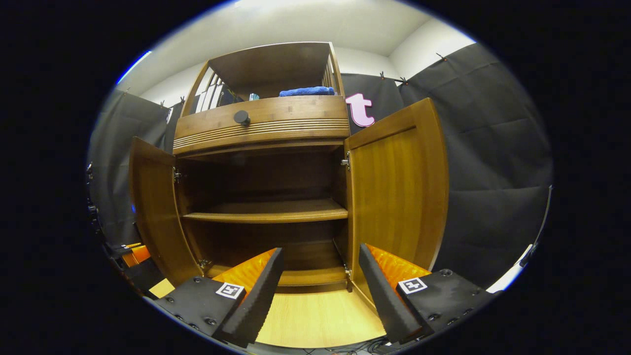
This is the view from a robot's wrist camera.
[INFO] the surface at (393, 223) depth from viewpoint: 244 mm
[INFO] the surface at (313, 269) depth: 547 mm
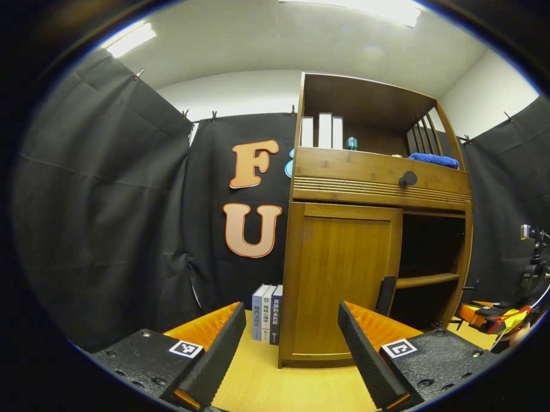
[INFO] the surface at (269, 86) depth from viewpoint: 1504 mm
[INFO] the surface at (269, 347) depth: 531 mm
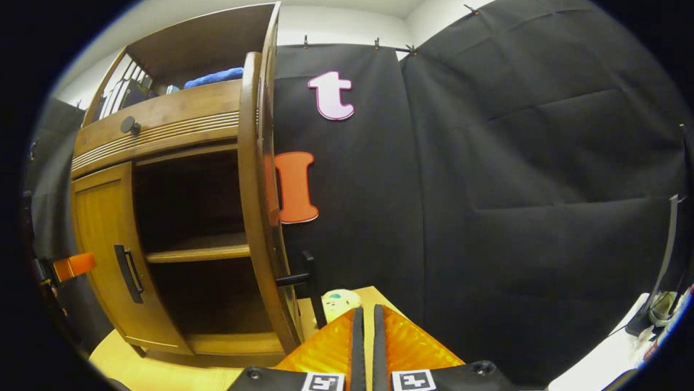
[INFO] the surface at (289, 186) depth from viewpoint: 1021 mm
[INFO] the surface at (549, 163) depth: 505 mm
